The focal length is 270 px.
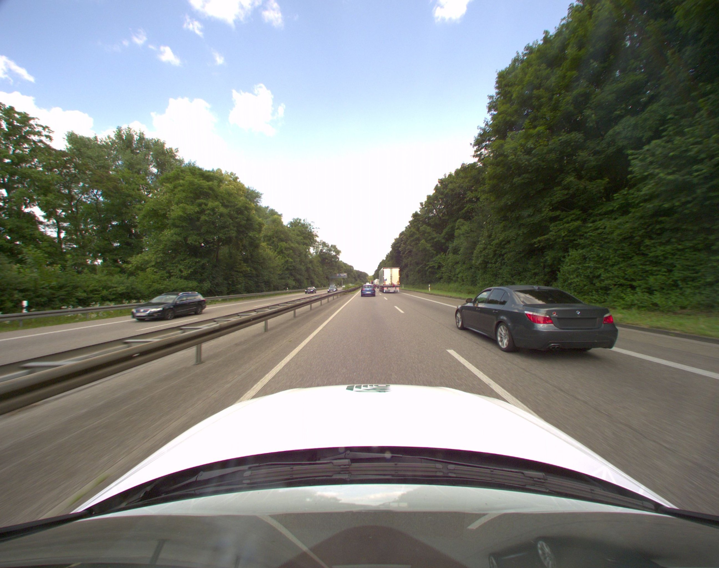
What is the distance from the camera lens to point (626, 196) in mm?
13184

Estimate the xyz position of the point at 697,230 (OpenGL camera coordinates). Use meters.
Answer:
(12.18, 1.86, -9.83)

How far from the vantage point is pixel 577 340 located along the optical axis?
417 centimetres

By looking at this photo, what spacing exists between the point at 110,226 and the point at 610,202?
6773 centimetres

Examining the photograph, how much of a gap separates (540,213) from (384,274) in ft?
84.6

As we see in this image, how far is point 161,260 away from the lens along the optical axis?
27.9 meters

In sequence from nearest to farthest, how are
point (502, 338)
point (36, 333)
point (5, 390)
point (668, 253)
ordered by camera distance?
point (5, 390), point (502, 338), point (668, 253), point (36, 333)

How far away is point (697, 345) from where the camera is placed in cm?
606

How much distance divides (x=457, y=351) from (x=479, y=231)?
25.6 meters

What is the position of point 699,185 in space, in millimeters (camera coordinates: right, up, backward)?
(10952, 3115, -8783)

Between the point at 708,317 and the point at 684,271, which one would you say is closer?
the point at 708,317

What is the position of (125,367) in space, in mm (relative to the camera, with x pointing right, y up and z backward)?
(-3317, -1159, -3728)

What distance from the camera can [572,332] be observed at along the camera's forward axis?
4275mm

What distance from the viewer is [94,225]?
40290 millimetres

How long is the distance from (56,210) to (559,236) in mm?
54772

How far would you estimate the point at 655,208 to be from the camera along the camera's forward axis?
35.7 ft

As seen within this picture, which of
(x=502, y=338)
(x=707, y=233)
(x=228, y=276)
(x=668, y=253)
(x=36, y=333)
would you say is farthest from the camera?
(x=228, y=276)

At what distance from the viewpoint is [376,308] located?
644 inches

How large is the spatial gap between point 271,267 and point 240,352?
45.4 meters

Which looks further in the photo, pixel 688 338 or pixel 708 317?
pixel 708 317

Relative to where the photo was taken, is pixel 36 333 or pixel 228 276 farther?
pixel 228 276

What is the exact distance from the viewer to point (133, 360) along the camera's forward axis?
3.90 m

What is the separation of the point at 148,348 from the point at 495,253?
26564mm
